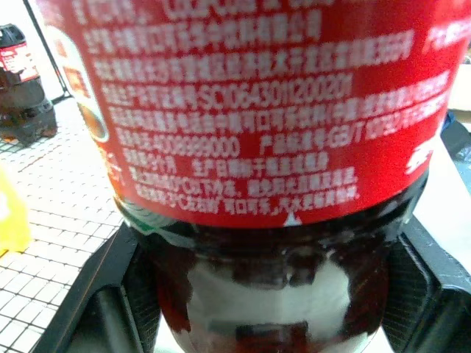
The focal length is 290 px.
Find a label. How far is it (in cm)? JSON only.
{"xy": [247, 113], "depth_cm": 4.1}
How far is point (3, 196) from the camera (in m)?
0.176
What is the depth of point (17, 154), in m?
0.308
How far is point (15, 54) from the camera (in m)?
0.264
